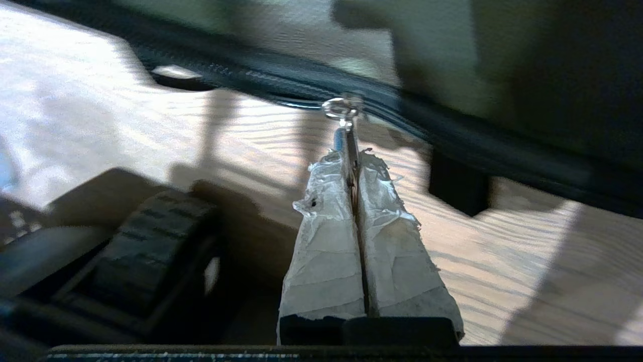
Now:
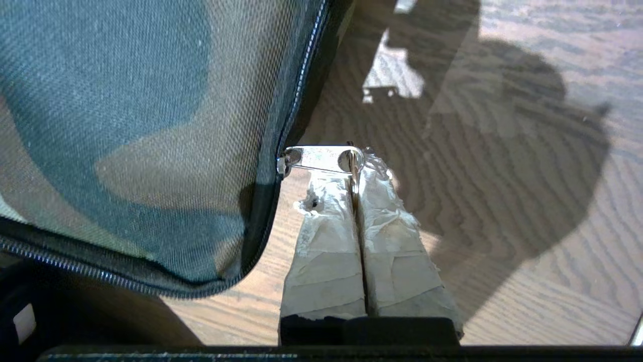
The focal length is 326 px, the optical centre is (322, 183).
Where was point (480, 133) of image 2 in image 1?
out of view
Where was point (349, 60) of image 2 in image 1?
out of view
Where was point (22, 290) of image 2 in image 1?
[210, 241]
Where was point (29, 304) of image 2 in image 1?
[216, 259]
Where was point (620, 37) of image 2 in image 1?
out of view
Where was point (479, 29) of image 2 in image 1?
out of view
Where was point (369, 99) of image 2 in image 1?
out of view
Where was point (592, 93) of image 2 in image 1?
out of view
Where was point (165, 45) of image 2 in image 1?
out of view
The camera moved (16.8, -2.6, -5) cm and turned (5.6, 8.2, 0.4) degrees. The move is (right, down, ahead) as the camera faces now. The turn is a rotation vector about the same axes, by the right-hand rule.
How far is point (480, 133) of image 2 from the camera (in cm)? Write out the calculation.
Match in image 1: out of view, so can't triangulate
Estimated depth ~ 27.3 cm
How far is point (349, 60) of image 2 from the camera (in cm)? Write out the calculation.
Match in image 1: out of view, so can't triangulate
Estimated depth ~ 25.8 cm
